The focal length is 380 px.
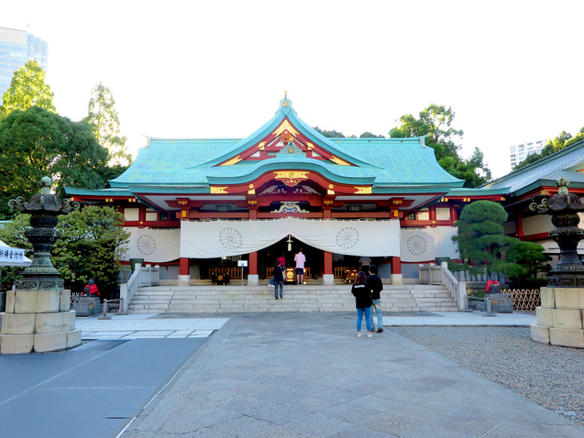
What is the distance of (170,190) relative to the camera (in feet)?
53.5

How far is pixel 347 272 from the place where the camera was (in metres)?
19.6

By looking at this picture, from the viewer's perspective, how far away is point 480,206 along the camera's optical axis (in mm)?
16100

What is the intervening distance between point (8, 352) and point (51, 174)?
67.9 feet

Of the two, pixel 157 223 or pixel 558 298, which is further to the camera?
pixel 157 223

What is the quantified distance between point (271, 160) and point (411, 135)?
2336cm

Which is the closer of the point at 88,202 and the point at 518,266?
the point at 518,266

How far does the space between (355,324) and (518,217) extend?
46.5 feet

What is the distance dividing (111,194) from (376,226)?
12.6 meters

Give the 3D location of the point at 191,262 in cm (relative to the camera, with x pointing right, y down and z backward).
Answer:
(-508, 220, -1939)

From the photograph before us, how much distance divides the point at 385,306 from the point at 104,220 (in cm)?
1172

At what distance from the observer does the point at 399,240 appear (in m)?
17.0

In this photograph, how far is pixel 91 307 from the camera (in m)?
13.3

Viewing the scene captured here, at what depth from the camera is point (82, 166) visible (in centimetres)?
2619

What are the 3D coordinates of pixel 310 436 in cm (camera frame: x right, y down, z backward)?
(16, 186, -327)

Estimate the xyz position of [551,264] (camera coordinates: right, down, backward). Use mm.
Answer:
(12323, 2151, -17871)

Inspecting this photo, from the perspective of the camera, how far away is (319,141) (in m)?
19.1

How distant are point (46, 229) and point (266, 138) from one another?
12.3 meters

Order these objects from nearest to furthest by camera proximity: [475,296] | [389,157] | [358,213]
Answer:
[475,296] → [358,213] → [389,157]

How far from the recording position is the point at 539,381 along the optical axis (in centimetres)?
506

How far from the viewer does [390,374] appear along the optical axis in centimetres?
529

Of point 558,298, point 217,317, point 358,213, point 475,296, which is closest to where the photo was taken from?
point 558,298
